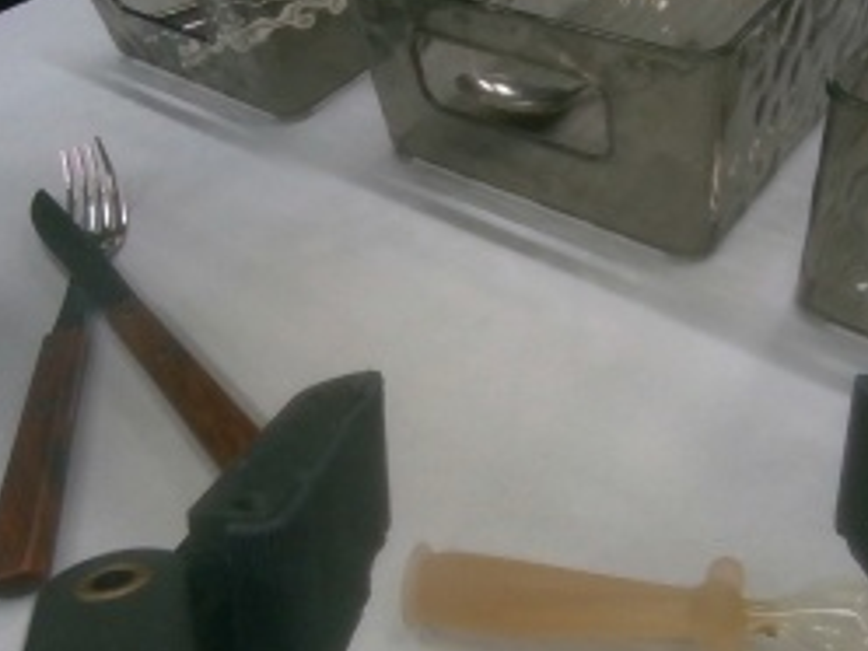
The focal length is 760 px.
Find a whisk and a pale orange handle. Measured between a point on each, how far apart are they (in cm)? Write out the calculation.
Whisk: at (820, 642), depth ≈ 17.9 cm
Pale orange handle: at (477, 593), depth ≈ 18.0 cm
Offset across the image ≈ 8.2 cm
Depth offset = 18.0 − 17.9 = 0.1 cm
Total distance = √(offset across the image² + depth offset²) = √(8.2² + 0.1²) = 8.2 cm
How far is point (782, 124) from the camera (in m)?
0.270
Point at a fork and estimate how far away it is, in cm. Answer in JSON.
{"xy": [19, 554], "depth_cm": 20.4}
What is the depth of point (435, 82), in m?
0.278
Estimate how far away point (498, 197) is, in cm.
29.9
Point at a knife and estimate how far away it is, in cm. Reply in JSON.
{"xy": [222, 432], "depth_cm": 22.4}
